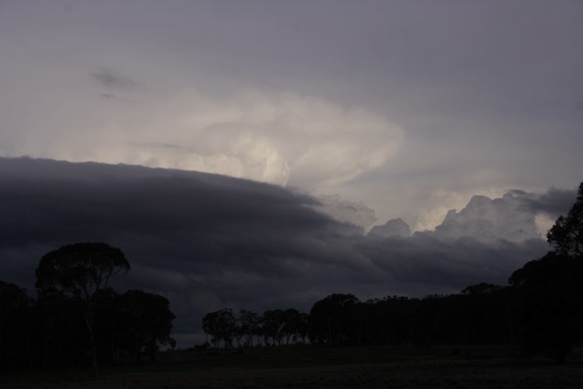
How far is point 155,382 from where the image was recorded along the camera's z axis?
49844mm

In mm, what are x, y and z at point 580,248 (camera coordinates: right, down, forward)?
(21682, 4064, 46375)

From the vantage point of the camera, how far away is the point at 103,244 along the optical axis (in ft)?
237

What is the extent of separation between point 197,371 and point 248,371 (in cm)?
906

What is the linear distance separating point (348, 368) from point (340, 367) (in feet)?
5.99

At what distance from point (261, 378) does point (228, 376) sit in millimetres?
5894

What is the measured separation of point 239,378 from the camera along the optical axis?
2003 inches

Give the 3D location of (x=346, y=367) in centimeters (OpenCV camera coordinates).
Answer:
(583, 1839, 6575)

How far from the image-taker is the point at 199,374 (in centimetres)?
6053

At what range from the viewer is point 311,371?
5712 centimetres

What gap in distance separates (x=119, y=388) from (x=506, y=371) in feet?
101

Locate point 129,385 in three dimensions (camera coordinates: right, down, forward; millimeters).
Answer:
(-12446, 14690, 47531)

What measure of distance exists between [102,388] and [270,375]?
48.3ft

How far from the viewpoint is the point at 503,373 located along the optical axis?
48375 millimetres

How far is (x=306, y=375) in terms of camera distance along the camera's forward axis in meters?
50.9

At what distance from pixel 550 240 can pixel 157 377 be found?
36.1 m

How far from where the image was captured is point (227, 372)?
63.9 metres

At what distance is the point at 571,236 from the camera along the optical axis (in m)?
46.4
